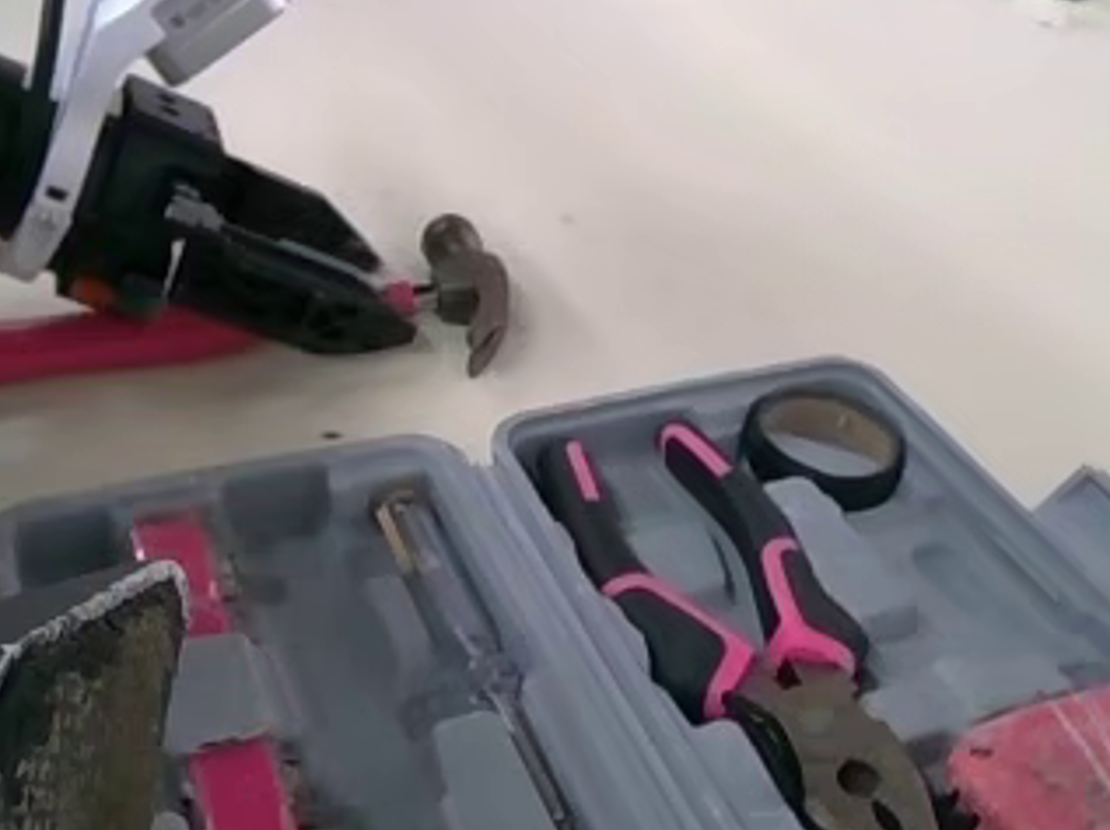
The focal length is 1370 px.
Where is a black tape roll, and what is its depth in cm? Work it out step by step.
Location: (793, 418)
Opposite edges: (747, 416), (901, 474)
Apparent size = √((901 - 747)² + (474 - 416)²) = 165 px
True size ≈ 4.3 cm
Depth = focal length · true size / apparent size = 1370 · 4.3 / 165 = 35.7 cm
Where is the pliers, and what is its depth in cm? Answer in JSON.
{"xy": [842, 765], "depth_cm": 27.8}
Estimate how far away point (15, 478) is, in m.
0.38
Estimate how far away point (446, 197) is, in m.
0.52
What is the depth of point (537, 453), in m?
0.36
